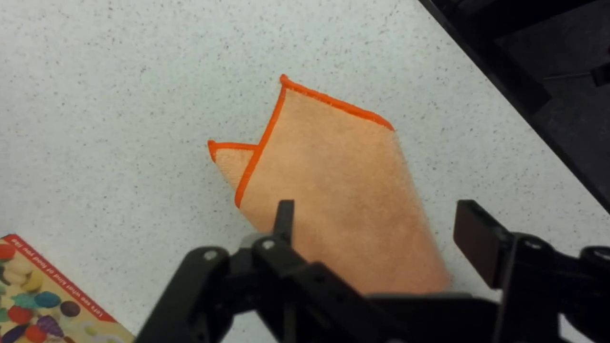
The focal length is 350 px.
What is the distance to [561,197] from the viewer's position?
0.259 metres

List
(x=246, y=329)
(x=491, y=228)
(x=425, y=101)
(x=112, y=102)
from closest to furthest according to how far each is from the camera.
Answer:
(x=491, y=228), (x=425, y=101), (x=112, y=102), (x=246, y=329)

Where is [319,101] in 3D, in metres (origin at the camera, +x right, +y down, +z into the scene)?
(0.011, -0.053, 0.264)

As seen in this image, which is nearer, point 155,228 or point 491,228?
point 491,228

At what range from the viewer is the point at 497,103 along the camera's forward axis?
25.2 centimetres

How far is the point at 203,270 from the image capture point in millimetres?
104

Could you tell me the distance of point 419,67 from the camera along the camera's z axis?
0.253m

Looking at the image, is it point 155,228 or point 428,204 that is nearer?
point 428,204

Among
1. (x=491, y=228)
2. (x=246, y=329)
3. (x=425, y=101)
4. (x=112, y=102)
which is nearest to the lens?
(x=491, y=228)

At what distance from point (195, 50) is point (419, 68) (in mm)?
168

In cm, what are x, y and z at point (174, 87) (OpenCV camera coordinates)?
(-10.3, -6.6, 27.5)

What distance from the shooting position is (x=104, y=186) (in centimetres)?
29.8

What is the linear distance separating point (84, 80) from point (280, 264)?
10.37 inches

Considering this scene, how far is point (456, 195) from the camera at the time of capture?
0.877ft

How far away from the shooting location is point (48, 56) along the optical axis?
0.281 meters

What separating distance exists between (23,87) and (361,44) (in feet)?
0.902

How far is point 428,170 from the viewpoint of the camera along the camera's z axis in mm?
266

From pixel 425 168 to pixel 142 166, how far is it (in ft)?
0.746

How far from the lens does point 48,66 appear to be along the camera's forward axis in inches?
11.15

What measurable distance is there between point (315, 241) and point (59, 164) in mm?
226

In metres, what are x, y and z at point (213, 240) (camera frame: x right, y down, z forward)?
(-0.078, 0.058, 0.296)

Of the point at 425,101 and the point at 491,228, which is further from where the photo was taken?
the point at 425,101

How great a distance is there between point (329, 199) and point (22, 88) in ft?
0.876
